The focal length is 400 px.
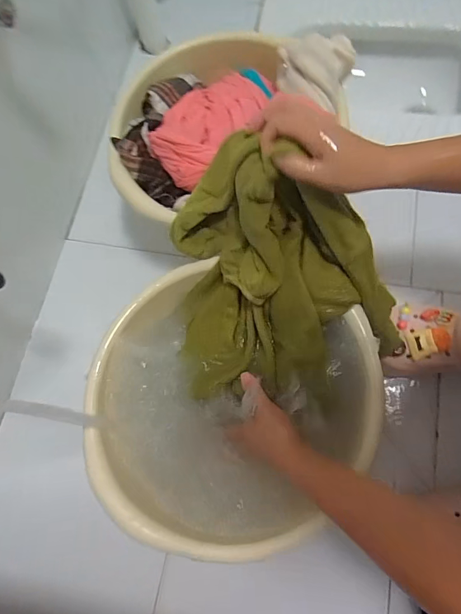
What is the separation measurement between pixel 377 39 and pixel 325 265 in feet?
2.219

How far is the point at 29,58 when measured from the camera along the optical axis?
63.3 centimetres

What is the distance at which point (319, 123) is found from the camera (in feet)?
1.225

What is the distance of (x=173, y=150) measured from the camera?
52.3 centimetres

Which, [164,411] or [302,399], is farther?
[164,411]

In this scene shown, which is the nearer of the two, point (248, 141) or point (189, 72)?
point (248, 141)

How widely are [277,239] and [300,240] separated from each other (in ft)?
0.103

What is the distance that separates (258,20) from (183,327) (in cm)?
84.4

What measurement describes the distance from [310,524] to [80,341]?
45.8 centimetres

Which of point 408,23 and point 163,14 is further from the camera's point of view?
point 163,14

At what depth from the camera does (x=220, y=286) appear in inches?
20.30

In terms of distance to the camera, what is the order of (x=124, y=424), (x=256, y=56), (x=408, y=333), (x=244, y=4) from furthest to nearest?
(x=244, y=4) → (x=256, y=56) → (x=408, y=333) → (x=124, y=424)

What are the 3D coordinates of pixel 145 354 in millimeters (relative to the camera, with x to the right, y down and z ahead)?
(-104, 59, 509)

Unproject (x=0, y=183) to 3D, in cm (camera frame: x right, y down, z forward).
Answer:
(-33.5, -18.1, 60.7)

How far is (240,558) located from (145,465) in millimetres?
145

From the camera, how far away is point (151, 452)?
0.478 meters

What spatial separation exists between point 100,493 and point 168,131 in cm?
44.1

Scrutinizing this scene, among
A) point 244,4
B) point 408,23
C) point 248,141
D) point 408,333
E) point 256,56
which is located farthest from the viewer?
point 244,4

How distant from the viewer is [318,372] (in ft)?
1.516

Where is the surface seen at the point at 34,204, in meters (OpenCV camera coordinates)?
(-0.306, -0.162, 0.651)

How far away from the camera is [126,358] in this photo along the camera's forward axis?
0.503 m

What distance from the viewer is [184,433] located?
0.488m

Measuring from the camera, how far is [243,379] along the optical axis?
0.486 m
